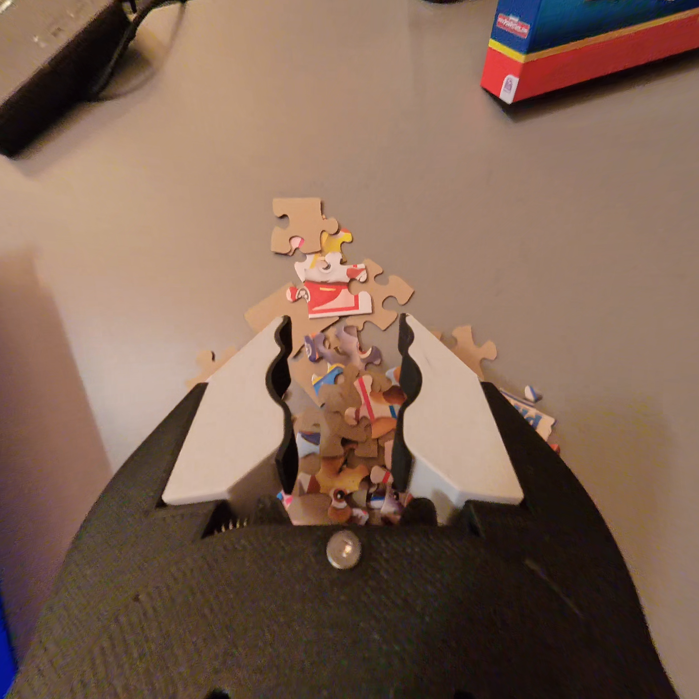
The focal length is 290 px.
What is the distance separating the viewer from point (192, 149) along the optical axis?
207 mm

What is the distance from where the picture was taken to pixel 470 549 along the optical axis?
0.050 meters

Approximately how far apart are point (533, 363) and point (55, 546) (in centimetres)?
29.7

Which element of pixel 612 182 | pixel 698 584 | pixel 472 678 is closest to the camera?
pixel 472 678

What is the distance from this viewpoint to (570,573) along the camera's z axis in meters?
0.051

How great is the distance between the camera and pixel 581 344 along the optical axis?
0.184 m

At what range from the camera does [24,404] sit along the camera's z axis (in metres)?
0.177

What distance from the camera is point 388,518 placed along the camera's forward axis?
0.516 feet

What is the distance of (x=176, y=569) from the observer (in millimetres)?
48

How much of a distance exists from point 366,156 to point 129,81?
185mm

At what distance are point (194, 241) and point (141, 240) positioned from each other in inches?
1.41

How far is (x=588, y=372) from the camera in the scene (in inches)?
7.11

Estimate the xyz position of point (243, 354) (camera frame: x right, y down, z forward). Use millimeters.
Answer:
(-38, 2, 106)

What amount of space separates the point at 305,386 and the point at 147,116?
0.227m

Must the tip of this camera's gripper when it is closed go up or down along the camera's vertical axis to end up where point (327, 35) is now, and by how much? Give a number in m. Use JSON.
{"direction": "up", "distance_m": 0.225}

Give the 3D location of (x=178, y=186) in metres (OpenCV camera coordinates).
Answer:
(-0.118, -0.113, 0.202)

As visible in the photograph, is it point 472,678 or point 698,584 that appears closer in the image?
point 472,678

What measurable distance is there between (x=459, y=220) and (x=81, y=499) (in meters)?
0.289

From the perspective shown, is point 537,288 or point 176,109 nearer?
point 537,288

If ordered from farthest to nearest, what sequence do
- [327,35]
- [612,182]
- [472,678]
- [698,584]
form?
[327,35] > [612,182] > [698,584] > [472,678]

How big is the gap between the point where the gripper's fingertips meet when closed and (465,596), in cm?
12.1

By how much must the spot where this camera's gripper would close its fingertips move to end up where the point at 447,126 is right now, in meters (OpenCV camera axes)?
(0.071, -0.146, 0.057)

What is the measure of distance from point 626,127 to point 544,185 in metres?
0.078

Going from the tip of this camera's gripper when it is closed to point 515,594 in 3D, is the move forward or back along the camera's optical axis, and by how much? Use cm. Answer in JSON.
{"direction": "back", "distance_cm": 10.8}

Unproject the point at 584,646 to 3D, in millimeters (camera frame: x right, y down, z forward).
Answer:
(32, 41, 40)

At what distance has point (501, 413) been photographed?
0.269 ft

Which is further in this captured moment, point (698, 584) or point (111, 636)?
point (698, 584)
